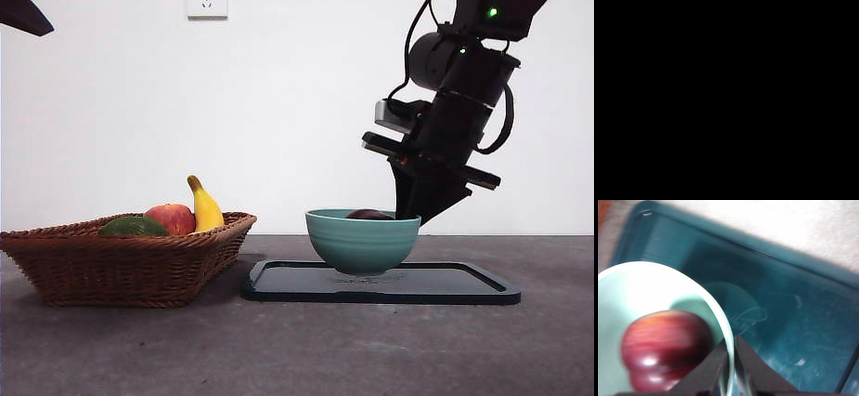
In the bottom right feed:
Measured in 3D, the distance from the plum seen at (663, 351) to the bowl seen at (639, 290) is 60 mm.
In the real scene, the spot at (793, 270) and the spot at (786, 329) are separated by 51 mm, point to point.
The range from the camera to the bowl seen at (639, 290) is 140 mm.
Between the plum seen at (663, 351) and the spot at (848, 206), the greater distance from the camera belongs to the spot at (848, 206).
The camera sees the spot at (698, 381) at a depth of 72 mm.
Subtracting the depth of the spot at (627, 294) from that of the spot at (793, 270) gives 22 mm.
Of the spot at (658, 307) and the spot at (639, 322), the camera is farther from the spot at (658, 307).
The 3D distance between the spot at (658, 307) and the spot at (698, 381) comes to 98 mm.
